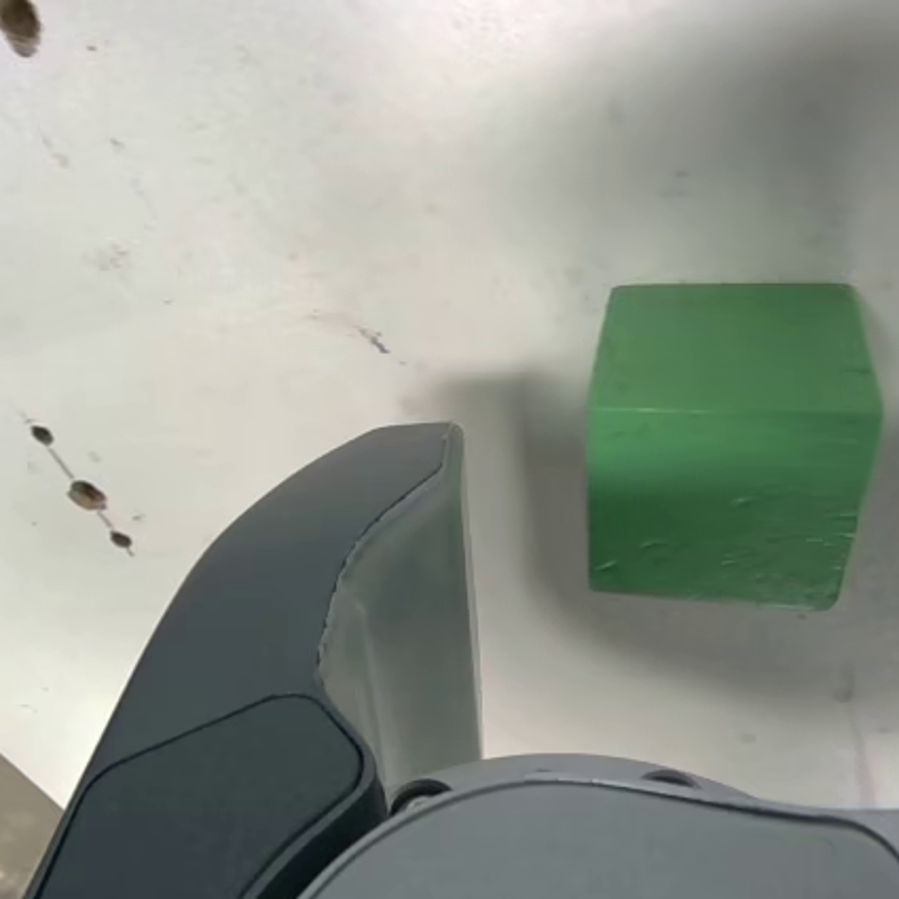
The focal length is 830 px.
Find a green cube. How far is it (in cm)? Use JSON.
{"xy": [732, 441], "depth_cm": 11.9}
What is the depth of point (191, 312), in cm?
17.5
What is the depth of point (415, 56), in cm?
13.1
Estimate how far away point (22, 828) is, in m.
2.999
